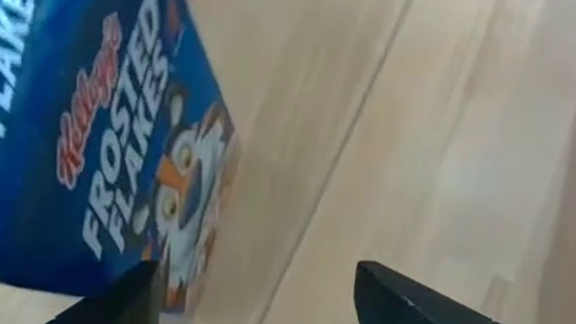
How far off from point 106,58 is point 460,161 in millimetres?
296

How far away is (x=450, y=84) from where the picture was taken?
36.1 centimetres

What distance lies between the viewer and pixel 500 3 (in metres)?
0.382

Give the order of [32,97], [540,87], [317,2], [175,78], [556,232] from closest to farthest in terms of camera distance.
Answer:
1. [32,97]
2. [175,78]
3. [317,2]
4. [556,232]
5. [540,87]

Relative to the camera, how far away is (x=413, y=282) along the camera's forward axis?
3.70 inches

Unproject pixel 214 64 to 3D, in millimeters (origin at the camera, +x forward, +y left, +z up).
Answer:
(205, 32, 42)

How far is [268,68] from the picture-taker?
0.667ft

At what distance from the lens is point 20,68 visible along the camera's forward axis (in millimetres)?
68

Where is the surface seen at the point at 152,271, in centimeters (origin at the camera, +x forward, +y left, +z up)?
(9.5, 2.9, -2.3)

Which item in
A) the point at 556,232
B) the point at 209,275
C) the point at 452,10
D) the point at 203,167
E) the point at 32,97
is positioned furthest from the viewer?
the point at 452,10

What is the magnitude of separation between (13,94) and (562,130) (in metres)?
0.355

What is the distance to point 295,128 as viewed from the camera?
0.193 meters

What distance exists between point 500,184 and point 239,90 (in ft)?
0.697

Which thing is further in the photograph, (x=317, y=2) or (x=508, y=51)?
(x=508, y=51)

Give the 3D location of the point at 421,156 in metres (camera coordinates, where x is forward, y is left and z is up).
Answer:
(0.343, -0.091, 0.003)

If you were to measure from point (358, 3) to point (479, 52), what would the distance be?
19.0cm

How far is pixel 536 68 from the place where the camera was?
0.361 m

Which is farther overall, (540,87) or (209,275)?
(540,87)

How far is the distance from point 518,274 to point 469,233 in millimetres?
37

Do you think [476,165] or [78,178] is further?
[476,165]

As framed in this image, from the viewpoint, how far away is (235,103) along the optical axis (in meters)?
0.198

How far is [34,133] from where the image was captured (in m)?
0.069

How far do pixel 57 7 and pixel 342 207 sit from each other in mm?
277
